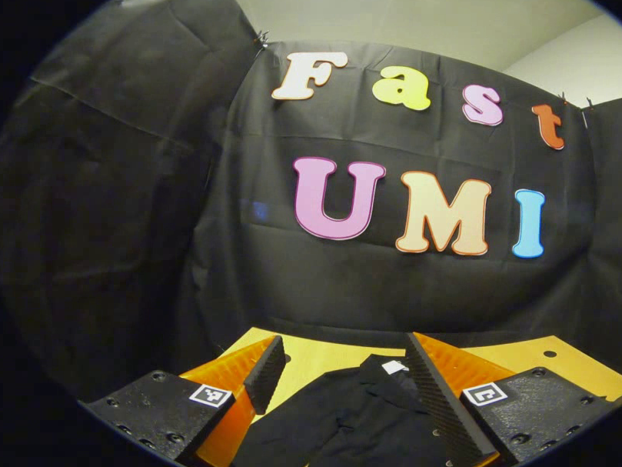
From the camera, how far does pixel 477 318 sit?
67.8cm

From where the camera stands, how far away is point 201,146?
702mm

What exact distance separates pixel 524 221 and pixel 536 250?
0.464ft

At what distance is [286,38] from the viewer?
0.832m

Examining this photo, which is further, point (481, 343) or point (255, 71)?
point (255, 71)

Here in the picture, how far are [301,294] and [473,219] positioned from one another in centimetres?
63.6

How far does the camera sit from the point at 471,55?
117.3 centimetres

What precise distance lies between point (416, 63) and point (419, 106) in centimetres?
27.8

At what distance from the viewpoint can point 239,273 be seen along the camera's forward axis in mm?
823

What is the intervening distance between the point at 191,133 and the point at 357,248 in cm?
66.7

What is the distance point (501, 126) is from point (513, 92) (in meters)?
0.286

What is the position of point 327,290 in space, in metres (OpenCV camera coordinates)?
(0.048, 0.209, 0.764)

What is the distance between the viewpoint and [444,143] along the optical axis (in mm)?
686

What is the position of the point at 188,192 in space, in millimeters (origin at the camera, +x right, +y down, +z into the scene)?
(-394, -138, 698)

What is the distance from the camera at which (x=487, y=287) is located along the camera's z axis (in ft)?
2.158

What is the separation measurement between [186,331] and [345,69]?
125.2 centimetres

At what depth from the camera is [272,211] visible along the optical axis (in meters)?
0.791

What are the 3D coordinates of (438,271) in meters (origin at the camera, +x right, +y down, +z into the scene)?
(0.400, 0.146, 0.689)

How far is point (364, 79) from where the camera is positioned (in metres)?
0.740
